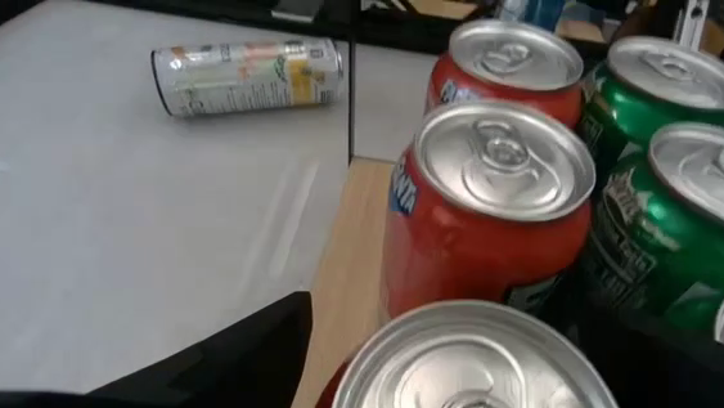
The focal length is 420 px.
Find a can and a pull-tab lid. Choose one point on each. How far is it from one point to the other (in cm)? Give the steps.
Can: pixel (228, 77), depth ≈ 35.6 cm
Pull-tab lid: pixel (502, 160), depth ≈ 12.5 cm
Gap in the image plane ≈ 21.4 cm
Depth gap = 35.6 - 12.5 = 23.1 cm
Total distance = √(gap in the image plane² + depth gap²) = √(21.4² + 23.1²) = 31.5 cm
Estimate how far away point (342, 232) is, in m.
0.260
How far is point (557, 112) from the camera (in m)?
0.160
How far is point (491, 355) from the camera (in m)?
0.086
